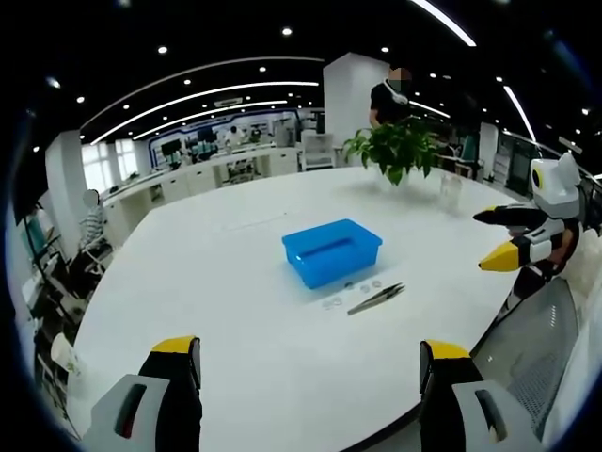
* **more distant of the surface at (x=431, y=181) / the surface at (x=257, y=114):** the surface at (x=257, y=114)
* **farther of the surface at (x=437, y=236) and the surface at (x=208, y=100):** the surface at (x=208, y=100)
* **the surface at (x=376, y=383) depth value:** 0.193 meters
